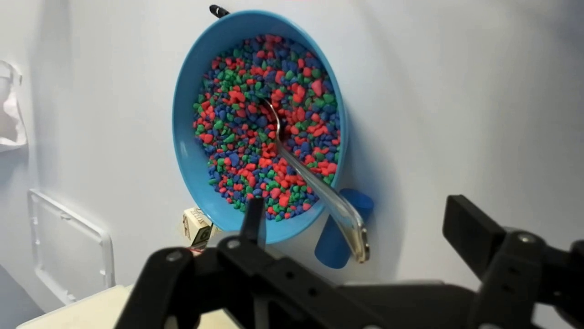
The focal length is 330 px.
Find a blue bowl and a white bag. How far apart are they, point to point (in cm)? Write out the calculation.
Blue bowl: pixel (244, 24), depth ≈ 26.3 cm
White bag: pixel (11, 120), depth ≈ 74.2 cm
Offset in the image plane ≈ 58.8 cm
Depth offset = 74.2 - 26.3 = 47.9 cm
Distance = sqrt(offset in the image plane^2 + depth offset^2) = sqrt(58.8^2 + 47.9^2) = 75.8 cm
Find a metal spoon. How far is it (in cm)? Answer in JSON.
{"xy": [345, 215], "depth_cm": 16.4}
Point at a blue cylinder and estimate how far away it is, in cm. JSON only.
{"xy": [331, 250], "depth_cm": 28.2}
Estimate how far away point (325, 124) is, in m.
0.253
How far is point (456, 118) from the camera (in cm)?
23.0
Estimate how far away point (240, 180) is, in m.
0.305
